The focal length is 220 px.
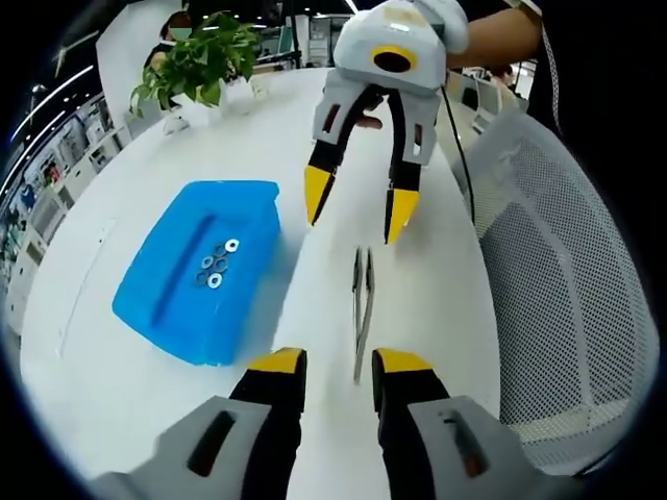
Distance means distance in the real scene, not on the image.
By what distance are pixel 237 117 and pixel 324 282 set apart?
56.4 centimetres

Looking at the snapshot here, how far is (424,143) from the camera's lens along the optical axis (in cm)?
14.6

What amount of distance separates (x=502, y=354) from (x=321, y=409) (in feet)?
0.671

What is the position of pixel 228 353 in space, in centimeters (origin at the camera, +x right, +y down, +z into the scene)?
(-8.2, 7.7, 13.8)

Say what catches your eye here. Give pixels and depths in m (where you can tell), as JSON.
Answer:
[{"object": "mesh chair", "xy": [552, 282]}, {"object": "tweezers", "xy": [363, 297], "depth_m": 0.184}]

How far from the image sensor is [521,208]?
218 mm

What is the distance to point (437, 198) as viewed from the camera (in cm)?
26.6

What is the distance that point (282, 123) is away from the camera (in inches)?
16.46

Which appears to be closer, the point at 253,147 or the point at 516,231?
the point at 516,231

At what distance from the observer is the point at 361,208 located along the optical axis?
249 mm

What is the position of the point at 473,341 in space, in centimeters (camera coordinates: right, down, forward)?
(11.9, 7.9, 15.6)

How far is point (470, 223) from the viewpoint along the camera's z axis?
0.787 feet

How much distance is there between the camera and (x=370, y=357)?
6.04 inches

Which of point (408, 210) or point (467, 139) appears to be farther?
point (467, 139)

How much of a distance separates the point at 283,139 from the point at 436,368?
16.30 inches

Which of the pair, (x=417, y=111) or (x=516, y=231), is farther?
(x=516, y=231)

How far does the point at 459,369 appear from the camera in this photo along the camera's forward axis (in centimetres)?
14.3

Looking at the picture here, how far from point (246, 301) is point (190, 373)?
8.6 cm
